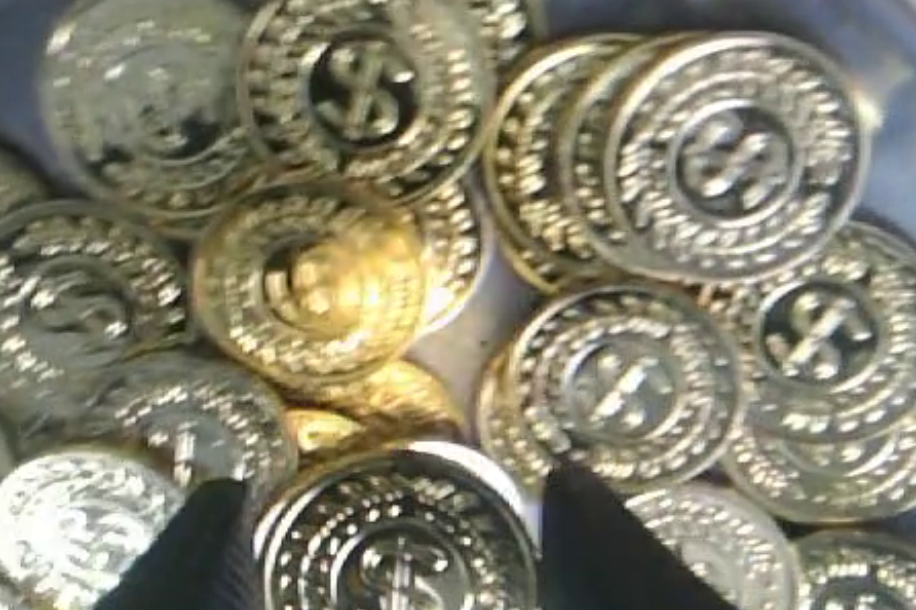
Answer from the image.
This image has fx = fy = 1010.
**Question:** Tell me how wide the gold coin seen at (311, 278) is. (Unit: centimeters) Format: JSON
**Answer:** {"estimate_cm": 3.4}

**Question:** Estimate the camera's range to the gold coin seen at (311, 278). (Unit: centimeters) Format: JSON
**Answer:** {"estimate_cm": 14.5}

